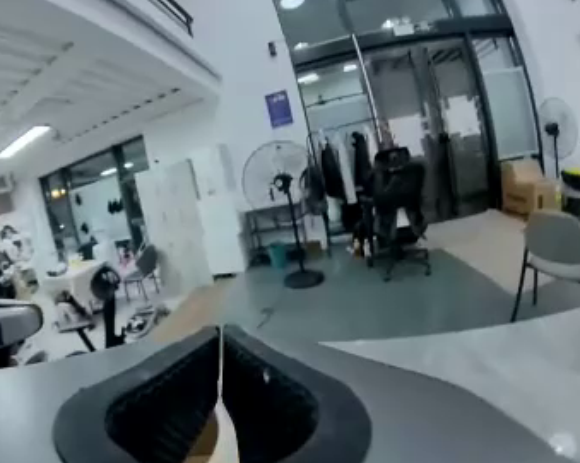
Estimate how far from the lens point column 45, row 108 is. Tell me briefly.
Answer:
Depth: 2.00 m.
Taking 7 m as the threshold, is point column 272, row 41 beyond it from the camera? (yes/no)
Answer:
No.
Where along the depth axis is point column 235, row 175, counting from the camera? Tell me briefly.
Answer:
I'd say 3.44 m.
Which one is more in the foreground, point column 438, row 369 or point column 94, row 94? Tell me briefly.
Answer:
Point column 438, row 369 is closer to the camera.
Estimate the camera's range to point column 308, row 14. Tell me briefly.
Answer:
About 3.10 m from the camera.
